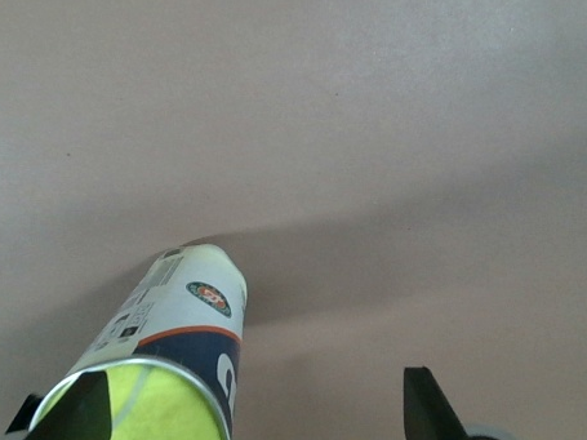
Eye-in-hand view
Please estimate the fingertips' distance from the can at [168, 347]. 0.046 m
